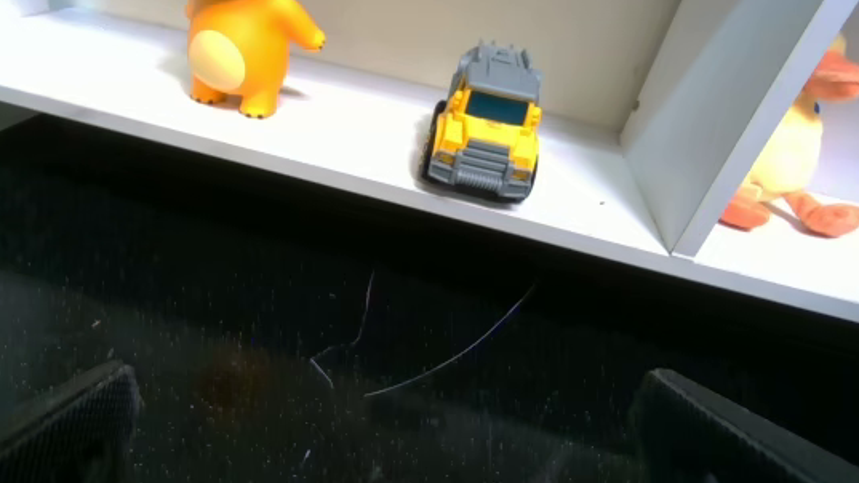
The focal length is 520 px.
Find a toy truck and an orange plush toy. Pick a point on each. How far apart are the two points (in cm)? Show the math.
Toy truck: pixel (482, 152), depth ≈ 26.8 cm
Orange plush toy: pixel (247, 16), depth ≈ 31.0 cm
Difference across the image ≈ 15.8 cm
Depth difference = 31.0 - 26.8 = 4.2 cm
Straight-line distance = √(difference across the image² + depth difference²) = √(15.8² + 4.2²) = 16.3 cm
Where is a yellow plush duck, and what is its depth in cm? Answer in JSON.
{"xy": [840, 80], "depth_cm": 29.5}
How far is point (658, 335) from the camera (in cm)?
36.8
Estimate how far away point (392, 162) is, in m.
0.32
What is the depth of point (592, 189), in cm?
33.8
